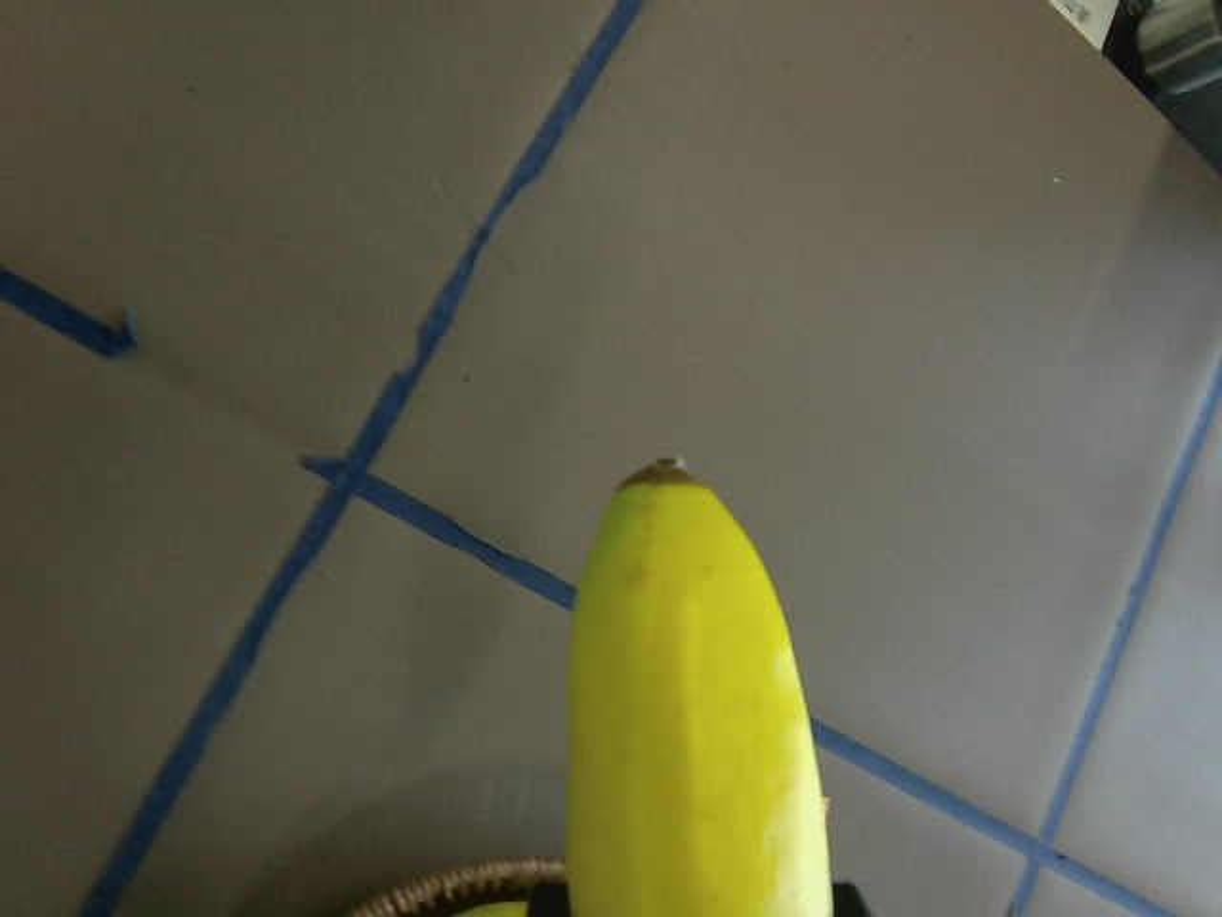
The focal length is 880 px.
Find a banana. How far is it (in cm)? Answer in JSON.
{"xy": [694, 774], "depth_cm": 13.0}
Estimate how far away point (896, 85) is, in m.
0.441
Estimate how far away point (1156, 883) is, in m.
0.499
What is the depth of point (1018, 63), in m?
0.470
